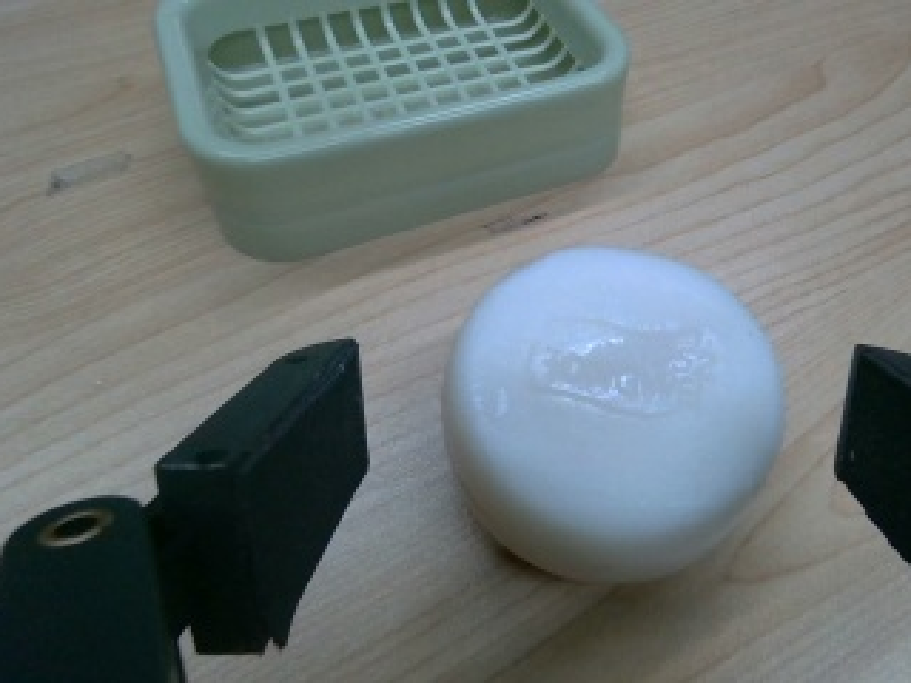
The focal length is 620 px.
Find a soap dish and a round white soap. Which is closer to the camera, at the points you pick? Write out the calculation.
Soap dish: at (442, 78), depth ≈ 19.0 cm
Round white soap: at (613, 394), depth ≈ 10.9 cm
Depths: 10.9 < 19.0
Closer to the camera: round white soap
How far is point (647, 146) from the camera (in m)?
0.202
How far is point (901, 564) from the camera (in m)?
0.134
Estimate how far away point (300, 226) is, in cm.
15.8
